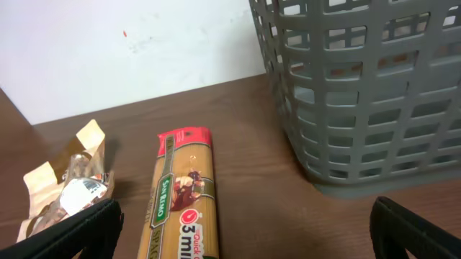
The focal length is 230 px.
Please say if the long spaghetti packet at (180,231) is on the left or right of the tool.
left
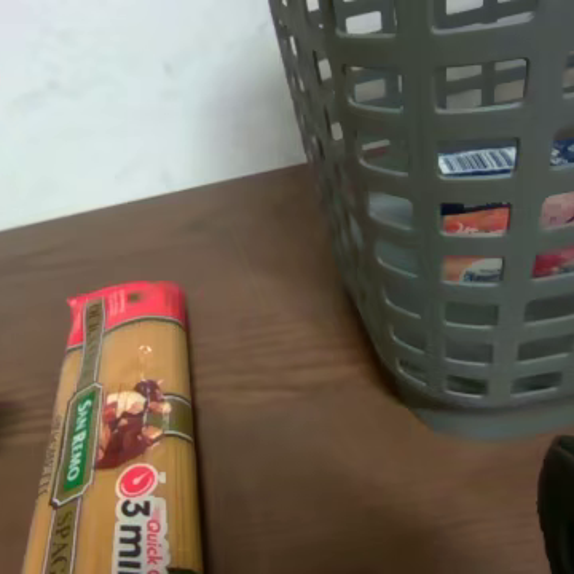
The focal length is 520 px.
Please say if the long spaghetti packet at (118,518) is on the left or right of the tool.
left
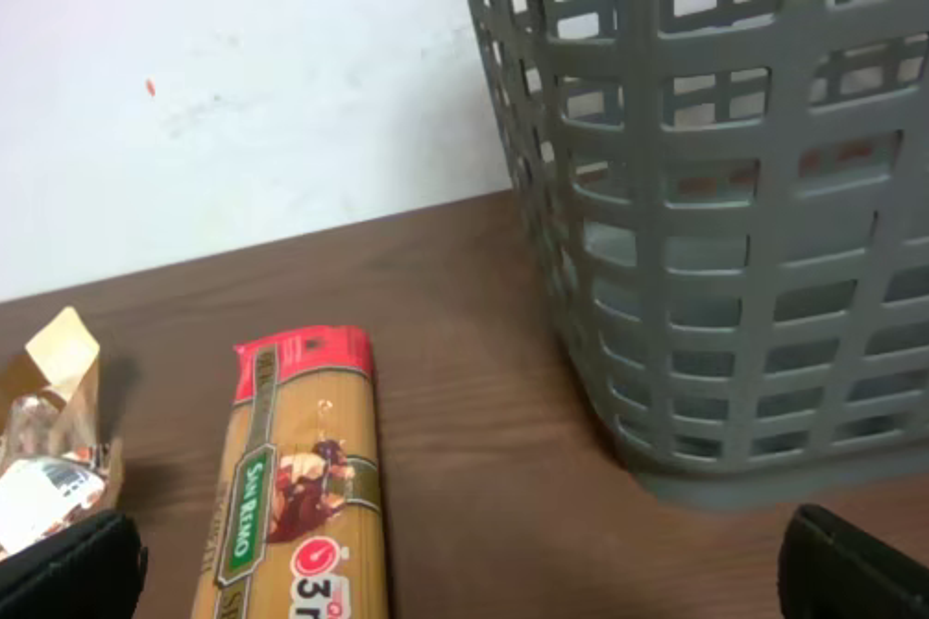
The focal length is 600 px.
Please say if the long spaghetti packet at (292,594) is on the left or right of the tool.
left
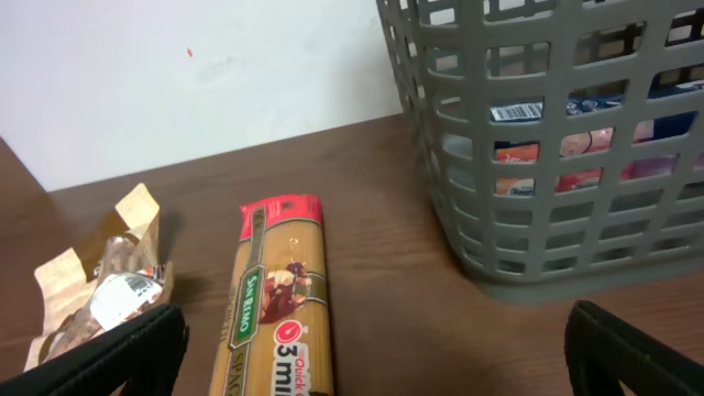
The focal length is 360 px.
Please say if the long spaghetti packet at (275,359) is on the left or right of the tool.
left
